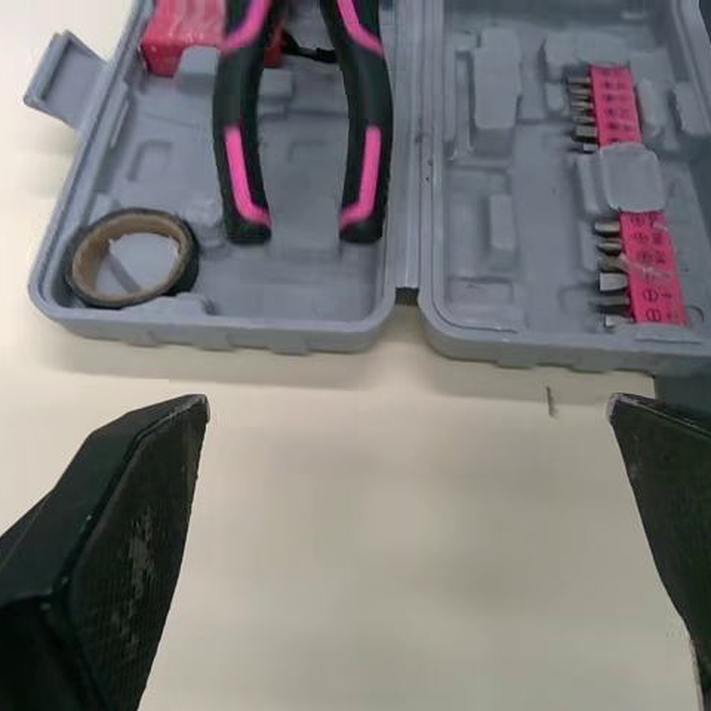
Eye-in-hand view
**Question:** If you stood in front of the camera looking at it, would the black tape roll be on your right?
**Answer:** yes

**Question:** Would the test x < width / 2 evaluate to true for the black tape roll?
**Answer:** yes

